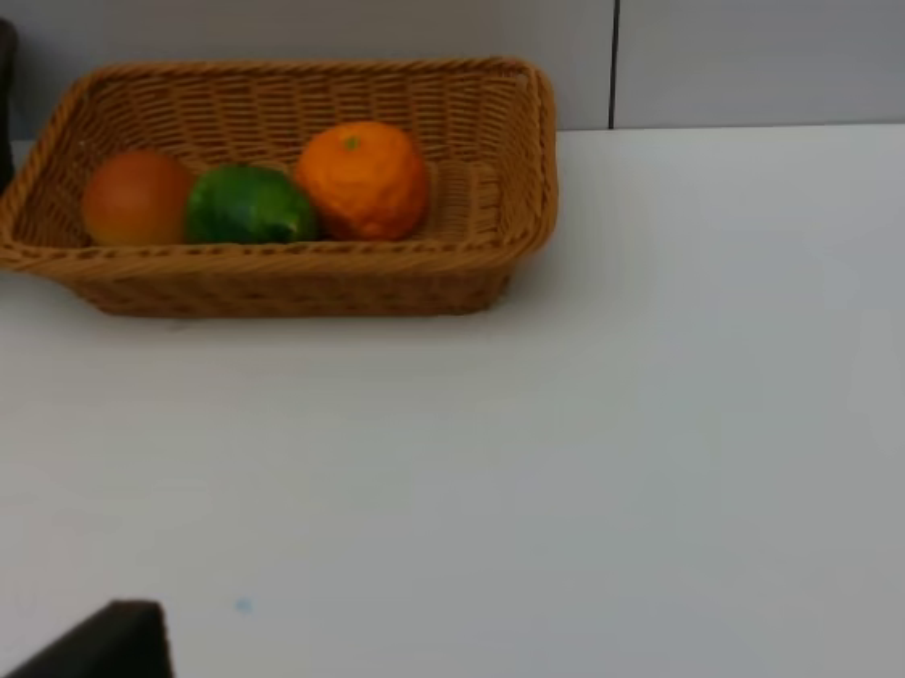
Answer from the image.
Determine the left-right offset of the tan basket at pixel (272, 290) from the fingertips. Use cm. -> Left: 13.2 centimeters.
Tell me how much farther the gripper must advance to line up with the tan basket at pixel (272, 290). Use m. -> 0.407 meters.
